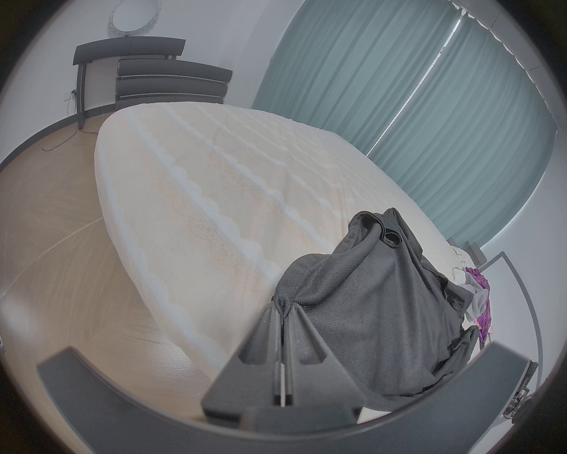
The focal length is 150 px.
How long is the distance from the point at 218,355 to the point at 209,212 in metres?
0.11

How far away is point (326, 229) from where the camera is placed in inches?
7.47

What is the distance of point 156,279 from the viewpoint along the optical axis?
0.280 feet

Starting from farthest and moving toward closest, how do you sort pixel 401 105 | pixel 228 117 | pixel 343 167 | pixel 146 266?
pixel 401 105 > pixel 343 167 > pixel 228 117 > pixel 146 266

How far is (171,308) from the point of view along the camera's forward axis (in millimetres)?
81

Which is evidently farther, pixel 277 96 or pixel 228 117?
pixel 277 96

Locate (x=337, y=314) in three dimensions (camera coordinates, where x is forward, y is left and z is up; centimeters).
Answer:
(12.0, -4.9, -7.8)

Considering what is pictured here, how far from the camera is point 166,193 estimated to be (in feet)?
0.40

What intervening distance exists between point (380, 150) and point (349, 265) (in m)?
1.61

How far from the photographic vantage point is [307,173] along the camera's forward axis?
26.8 centimetres

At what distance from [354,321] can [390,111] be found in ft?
5.69

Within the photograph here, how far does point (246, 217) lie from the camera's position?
147mm

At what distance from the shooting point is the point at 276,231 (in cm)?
15.2

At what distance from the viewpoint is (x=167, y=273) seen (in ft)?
0.29

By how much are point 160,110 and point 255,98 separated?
214.1 cm

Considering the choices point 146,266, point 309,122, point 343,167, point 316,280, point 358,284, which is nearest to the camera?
point 146,266

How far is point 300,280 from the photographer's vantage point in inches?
4.66

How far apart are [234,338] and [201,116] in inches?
14.55

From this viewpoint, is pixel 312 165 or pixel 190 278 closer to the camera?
pixel 190 278

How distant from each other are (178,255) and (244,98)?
235.6 cm

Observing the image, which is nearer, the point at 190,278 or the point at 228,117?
the point at 190,278

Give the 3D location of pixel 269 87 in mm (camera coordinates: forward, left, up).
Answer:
(1532, 175, 1776)

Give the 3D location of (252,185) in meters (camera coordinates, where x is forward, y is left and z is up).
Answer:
(0.180, 0.037, 0.051)
